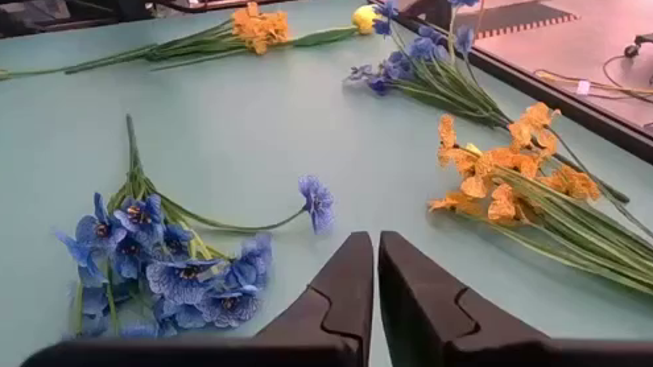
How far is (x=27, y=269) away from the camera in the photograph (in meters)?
0.262

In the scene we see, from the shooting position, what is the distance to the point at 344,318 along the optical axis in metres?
0.063

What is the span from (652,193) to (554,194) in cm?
8.3

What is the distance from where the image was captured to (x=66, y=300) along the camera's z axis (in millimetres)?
241

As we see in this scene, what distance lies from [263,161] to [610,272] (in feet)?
0.808

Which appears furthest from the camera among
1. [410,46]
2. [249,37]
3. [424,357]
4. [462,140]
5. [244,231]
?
[249,37]

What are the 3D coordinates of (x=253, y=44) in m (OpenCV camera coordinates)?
(-0.096, -0.185, 0.566)

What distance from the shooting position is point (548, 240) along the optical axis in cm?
25.7

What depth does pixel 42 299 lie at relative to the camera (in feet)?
0.797

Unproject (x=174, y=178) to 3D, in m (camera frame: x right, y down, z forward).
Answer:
(-0.117, -0.004, 0.333)

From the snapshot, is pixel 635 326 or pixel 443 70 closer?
pixel 635 326

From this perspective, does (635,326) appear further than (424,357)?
Yes

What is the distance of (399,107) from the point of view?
16.19 inches

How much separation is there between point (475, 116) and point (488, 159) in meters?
0.124

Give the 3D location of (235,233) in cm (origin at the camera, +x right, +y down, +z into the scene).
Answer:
(-5.9, 3.2, 27.9)

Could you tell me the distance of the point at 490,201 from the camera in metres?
0.285

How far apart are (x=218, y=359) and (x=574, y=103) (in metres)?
0.432

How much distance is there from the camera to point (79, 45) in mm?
620

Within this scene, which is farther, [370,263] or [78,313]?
[78,313]

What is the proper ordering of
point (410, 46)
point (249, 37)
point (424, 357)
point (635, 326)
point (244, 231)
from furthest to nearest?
point (249, 37)
point (410, 46)
point (244, 231)
point (635, 326)
point (424, 357)

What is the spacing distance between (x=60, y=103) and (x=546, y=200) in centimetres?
47.3

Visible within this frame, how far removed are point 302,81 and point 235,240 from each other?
0.252 meters

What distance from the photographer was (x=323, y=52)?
0.549 metres
